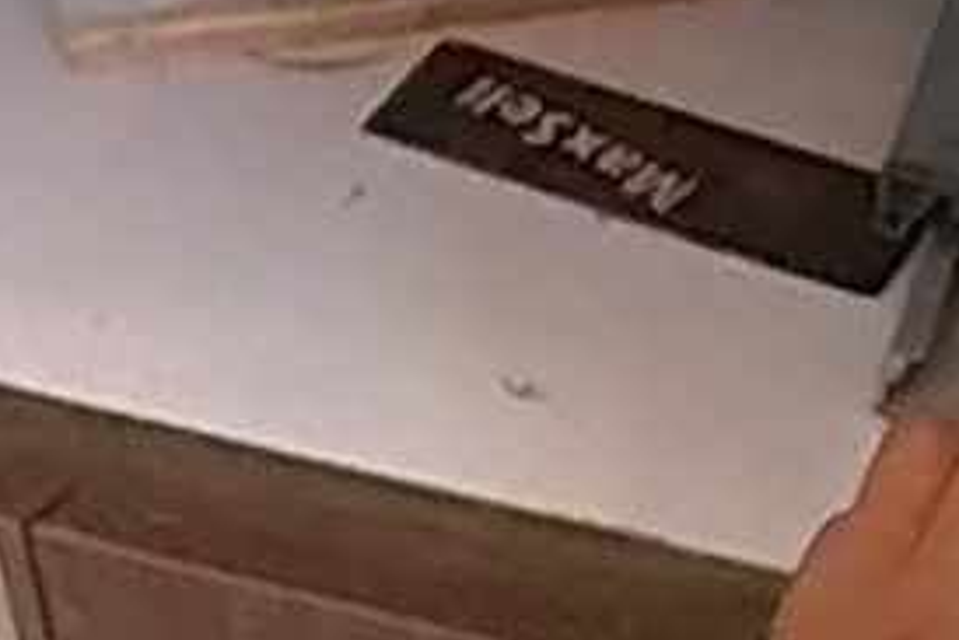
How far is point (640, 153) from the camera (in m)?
0.558
